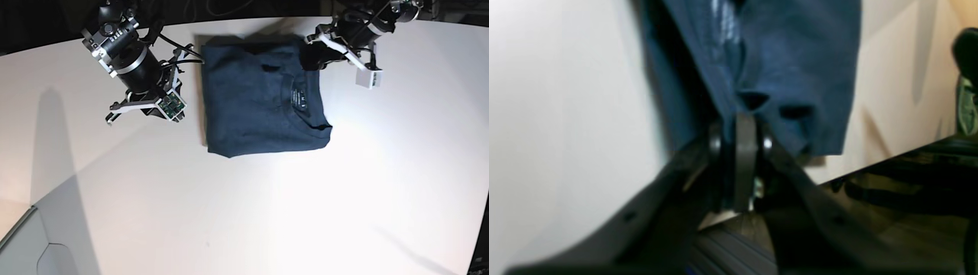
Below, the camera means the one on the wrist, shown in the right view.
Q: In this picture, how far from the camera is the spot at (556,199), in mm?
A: About 125 millimetres
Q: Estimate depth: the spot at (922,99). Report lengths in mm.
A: About 436 millimetres
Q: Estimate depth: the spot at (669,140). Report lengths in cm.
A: About 15.1 centimetres
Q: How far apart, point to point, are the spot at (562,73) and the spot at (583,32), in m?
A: About 0.024 metres
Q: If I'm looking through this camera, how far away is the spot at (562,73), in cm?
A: About 12.3 centimetres
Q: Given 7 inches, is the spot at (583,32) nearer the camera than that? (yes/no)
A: Yes
